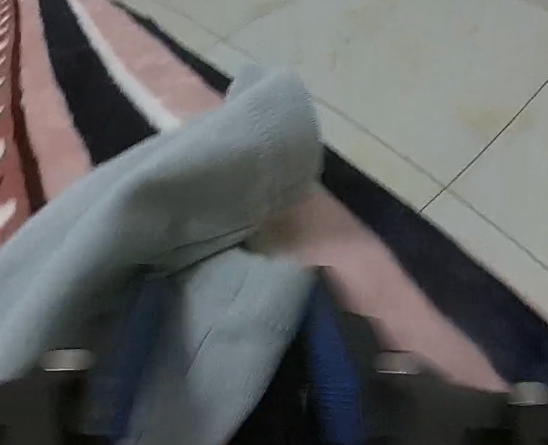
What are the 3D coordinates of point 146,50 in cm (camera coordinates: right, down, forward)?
(-7.8, -10.6, 25.3)

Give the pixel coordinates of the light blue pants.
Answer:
(65,252)

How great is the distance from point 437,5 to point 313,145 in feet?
3.748

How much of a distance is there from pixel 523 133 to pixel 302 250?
0.789 metres

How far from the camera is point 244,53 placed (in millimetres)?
1160

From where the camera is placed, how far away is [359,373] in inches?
3.04

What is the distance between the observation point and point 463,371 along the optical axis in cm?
10.7

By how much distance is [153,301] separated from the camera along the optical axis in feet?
0.331

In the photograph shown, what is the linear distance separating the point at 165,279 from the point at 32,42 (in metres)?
0.330

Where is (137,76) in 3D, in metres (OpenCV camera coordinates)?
(-0.074, -0.078, 0.224)

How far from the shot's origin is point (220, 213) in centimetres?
11.7

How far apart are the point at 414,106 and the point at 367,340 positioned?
0.868 metres

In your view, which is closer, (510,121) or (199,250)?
(199,250)

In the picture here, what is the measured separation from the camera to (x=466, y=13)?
978 mm

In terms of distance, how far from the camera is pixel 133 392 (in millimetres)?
77

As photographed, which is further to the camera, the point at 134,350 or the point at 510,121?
the point at 510,121

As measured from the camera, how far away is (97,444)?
6.3 centimetres

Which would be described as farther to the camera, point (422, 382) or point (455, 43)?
point (455, 43)
